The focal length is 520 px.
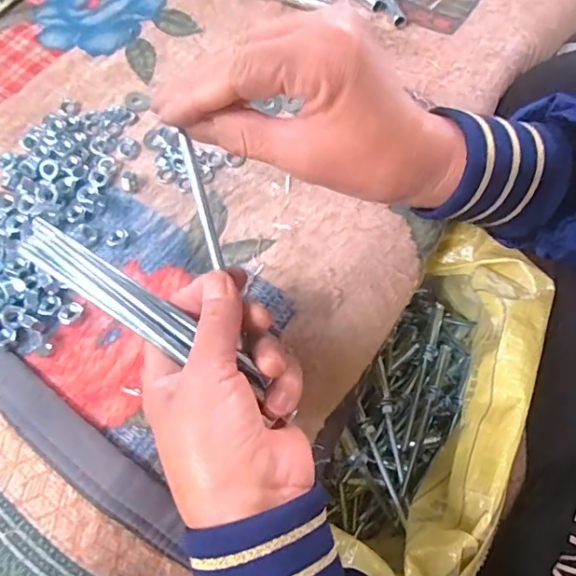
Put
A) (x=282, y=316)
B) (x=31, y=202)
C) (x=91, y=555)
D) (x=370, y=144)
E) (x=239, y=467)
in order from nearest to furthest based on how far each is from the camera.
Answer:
(x=239, y=467) → (x=370, y=144) → (x=91, y=555) → (x=282, y=316) → (x=31, y=202)

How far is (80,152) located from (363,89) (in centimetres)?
23.5

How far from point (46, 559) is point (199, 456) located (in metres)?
0.114

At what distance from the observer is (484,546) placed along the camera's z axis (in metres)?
0.298

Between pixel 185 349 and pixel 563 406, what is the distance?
322 mm

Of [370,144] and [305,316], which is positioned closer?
[370,144]

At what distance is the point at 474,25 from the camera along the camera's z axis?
1.373ft

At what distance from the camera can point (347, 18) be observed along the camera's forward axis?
8.74 inches

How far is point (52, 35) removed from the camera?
0.423 meters

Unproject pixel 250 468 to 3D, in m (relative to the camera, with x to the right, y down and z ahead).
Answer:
(-0.015, 0.074, 0.211)

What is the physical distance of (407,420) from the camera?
45.0cm

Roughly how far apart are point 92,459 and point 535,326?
29.6 centimetres

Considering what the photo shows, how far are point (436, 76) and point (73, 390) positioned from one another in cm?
33.4

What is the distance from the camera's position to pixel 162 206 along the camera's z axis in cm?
36.5

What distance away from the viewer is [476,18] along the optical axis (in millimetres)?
423

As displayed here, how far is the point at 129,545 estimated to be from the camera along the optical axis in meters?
0.267

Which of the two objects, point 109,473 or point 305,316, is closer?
point 109,473

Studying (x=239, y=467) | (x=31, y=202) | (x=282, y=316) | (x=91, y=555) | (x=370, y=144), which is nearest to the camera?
(x=239, y=467)

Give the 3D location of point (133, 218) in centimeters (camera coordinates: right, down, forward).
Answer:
(-10.4, -4.6, 36.2)

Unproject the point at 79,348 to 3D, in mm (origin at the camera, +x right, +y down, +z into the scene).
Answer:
(-125, 37, 320)

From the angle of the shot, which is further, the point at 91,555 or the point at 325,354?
the point at 325,354

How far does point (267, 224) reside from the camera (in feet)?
1.154

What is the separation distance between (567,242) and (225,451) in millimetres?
210
